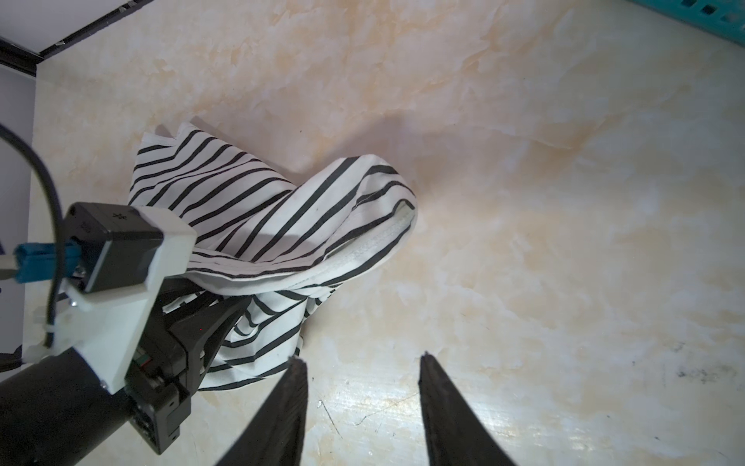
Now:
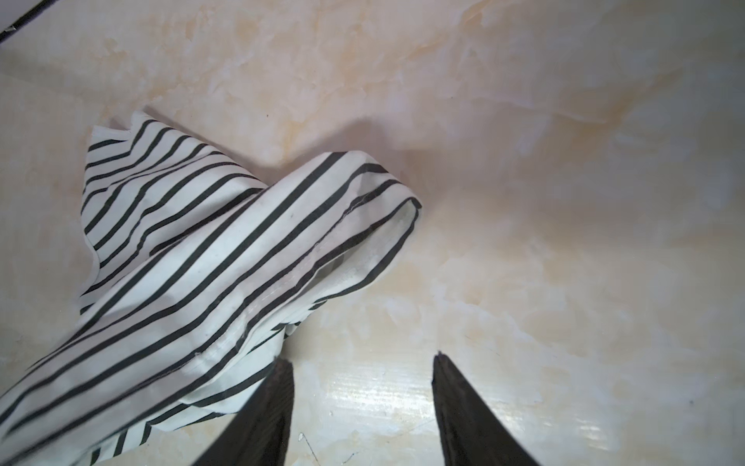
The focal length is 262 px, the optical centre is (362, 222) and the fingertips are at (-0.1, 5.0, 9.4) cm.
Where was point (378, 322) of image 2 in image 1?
[390, 304]
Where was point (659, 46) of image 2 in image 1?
[609, 95]
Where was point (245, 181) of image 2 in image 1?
[281, 184]
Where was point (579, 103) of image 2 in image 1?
[551, 133]
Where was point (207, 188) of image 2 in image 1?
[247, 189]
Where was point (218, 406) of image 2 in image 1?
[248, 368]
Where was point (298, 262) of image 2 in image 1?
[317, 249]
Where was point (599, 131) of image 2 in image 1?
[566, 155]
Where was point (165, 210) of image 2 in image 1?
[207, 207]
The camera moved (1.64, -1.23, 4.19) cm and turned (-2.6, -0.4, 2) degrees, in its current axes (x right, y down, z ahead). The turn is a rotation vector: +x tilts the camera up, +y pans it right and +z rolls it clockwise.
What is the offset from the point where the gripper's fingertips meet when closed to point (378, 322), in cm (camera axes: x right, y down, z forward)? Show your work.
In image 1: (390, 304)
Lens distortion: small
Without the rotation = (390, 304) rotated by (2.6, 0.4, -2) degrees = (394, 290)
Disparity in y = 290 - 322 = -32 px
Pixels from centre = 290 - 222 = 68 px
Depth = (focal length · move down - pixels from centre · move ahead) / disparity = (262 · (-1.23) - 68 · 4.19) / (-32) = (-322.26 - 284.92) / (-32) = -607.18 / (-32) = 19.0 cm
Right of the camera ≈ 1.1 cm
Down from the camera ≈ 6.8 cm
Offset = (right, down, depth) - fingertips = (1.1, 6.8, 19.0) - (-0.1, 5.0, 9.4) = (1.2, 1.8, 9.6) cm
Would the fingertips close on that exact spot? no
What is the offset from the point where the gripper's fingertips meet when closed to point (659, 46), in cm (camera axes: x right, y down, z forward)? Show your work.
In image 1: (609, 95)
Lens distortion: small
Without the rotation = (609, 95) rotated by (2.6, 0.4, -2) degrees = (614, 70)
Disparity in x = 614 - 659 = -45 px
Pixels from centre = 614 - 362 = 252 px
Depth = (focal length · move right - pixels from centre · move ahead) / disparity = (262 · 1.64 - 252 · 4.19) / (-45) = (429.68 - 1055.88) / (-45) = -626.2 / (-45) = 13.9 cm
Right of the camera ≈ 15.9 cm
Down from the camera ≈ -8.7 cm
Offset = (right, down, depth) - fingertips = (15.9, -8.7, 13.9) - (-0.1, 5.0, 9.4) = (16.0, -13.7, 4.5) cm
Would the fingertips close on that exact spot? no
